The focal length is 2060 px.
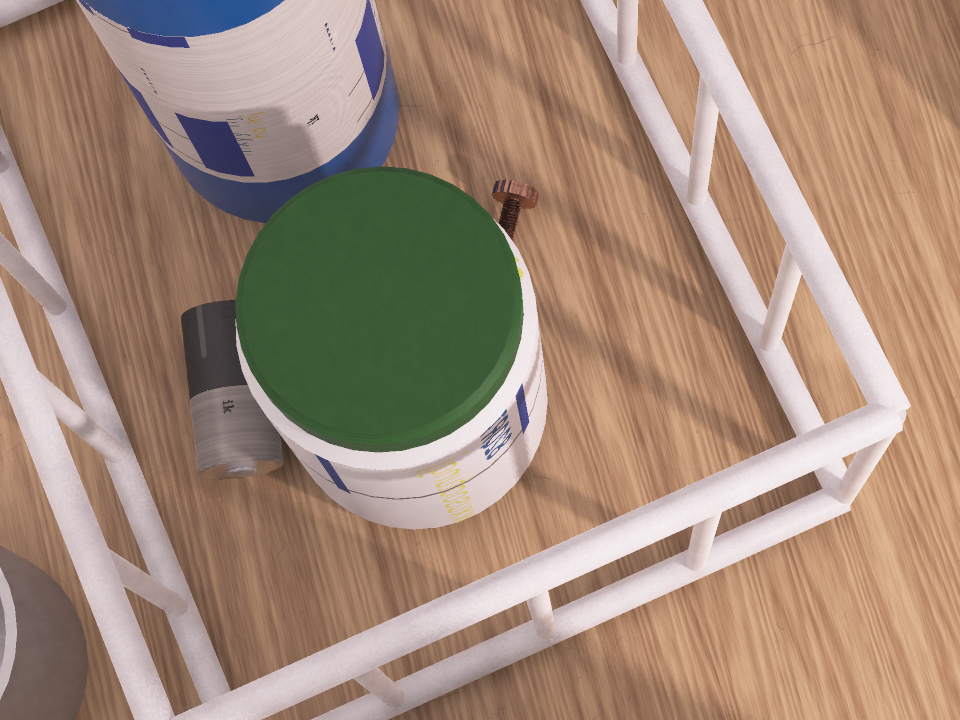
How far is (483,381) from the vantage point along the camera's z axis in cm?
51.6

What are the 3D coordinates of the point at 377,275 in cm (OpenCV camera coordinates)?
(-2.6, -2.2, 52.5)

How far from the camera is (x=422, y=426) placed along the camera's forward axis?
51.4 cm

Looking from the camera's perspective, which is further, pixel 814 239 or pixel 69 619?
pixel 69 619

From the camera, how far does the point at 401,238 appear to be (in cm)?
52.7

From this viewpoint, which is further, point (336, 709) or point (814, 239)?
point (336, 709)

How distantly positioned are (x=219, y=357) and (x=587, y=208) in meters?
0.126

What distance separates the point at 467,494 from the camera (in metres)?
0.590

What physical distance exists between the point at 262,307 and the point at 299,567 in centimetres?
12.9

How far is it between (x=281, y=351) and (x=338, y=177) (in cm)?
4.8

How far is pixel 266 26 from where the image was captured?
51.7cm

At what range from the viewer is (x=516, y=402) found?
0.542 metres

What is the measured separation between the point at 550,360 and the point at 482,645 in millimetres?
92

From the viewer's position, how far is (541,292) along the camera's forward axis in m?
0.645

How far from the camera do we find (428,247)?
52.6cm

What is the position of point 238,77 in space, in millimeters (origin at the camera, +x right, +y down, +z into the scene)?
(-63, -74, 538)

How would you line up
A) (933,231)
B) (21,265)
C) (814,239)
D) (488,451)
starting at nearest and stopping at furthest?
(814,239), (488,451), (21,265), (933,231)

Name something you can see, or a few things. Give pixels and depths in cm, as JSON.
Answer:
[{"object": "battery", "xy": [224, 399], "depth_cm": 61.6}, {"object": "bolt", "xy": [513, 202], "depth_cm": 64.3}]
